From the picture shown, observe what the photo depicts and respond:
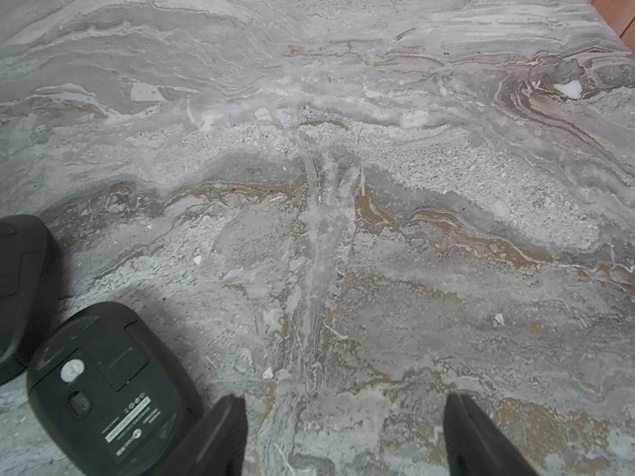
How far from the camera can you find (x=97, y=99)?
31.7cm

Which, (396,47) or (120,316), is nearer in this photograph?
(120,316)

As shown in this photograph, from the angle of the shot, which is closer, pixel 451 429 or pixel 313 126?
pixel 451 429

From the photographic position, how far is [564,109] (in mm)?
256

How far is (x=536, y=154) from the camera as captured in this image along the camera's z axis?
244 mm

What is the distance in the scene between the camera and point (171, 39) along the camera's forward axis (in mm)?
338

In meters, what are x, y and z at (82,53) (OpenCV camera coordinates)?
(-0.225, -0.167, 0.343)

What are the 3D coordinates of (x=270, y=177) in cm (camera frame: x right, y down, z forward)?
(-3.5, -4.4, 26.5)

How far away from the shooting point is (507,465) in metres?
0.067

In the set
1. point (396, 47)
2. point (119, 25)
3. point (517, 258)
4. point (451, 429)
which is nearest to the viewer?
point (451, 429)

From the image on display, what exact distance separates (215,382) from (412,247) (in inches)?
5.77

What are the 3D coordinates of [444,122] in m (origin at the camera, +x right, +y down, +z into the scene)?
(0.103, -0.088, 0.265)

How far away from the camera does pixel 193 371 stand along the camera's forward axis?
0.220m

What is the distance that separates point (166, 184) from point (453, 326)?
0.229 m

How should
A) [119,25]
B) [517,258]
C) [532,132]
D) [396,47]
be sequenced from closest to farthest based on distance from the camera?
[517,258]
[532,132]
[396,47]
[119,25]

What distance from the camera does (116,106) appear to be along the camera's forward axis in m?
0.311

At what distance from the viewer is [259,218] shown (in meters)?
0.253

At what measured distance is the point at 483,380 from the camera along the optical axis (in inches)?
7.71

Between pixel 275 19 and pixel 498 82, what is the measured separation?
0.719ft

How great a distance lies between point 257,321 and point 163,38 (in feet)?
0.923

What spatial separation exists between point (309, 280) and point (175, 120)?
0.178 m

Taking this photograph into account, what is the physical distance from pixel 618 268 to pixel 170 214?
0.311m
